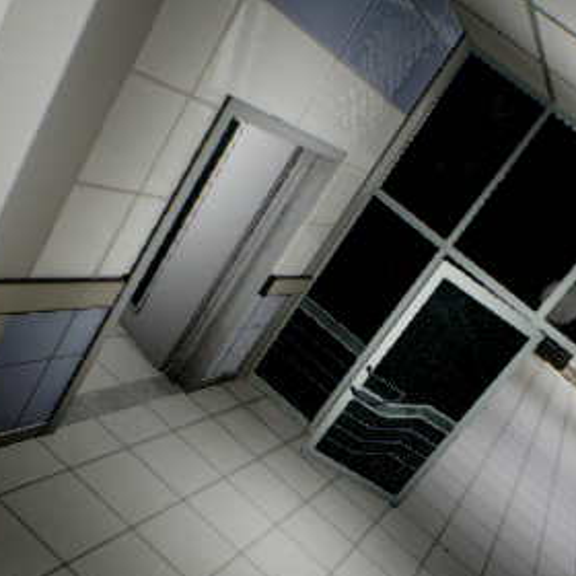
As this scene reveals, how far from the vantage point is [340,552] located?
14.7 feet

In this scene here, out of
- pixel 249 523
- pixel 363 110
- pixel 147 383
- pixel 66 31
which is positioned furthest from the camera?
pixel 147 383

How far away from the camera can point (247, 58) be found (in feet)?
10.8

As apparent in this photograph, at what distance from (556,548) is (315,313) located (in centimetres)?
395

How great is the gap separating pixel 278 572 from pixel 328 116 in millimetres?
2834

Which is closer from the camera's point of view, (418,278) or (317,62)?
(317,62)

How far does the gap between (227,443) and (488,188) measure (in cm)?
279

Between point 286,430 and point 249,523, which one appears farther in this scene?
point 286,430

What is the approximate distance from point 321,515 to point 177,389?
1.49 m

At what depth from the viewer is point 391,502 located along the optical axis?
18.0 ft

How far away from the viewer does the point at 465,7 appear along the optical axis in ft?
14.0

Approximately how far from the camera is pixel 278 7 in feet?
10.7

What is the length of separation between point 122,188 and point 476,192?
118 inches

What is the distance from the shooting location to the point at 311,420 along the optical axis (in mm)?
5840

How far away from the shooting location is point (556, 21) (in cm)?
316

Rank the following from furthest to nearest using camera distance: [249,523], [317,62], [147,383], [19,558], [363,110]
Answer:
[147,383] > [363,110] > [249,523] > [317,62] > [19,558]

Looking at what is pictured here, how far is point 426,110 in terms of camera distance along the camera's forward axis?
5.34 meters

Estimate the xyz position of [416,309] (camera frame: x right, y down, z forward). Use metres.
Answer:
(1.00, 0.19, 5.00)

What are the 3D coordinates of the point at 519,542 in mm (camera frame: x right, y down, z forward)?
(2429, 2661, 6316)

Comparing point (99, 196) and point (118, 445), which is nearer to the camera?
point (99, 196)

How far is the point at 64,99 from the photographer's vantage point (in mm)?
2597

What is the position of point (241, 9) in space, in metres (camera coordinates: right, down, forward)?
(-0.17, -1.12, 3.07)

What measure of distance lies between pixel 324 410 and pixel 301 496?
1.07 metres
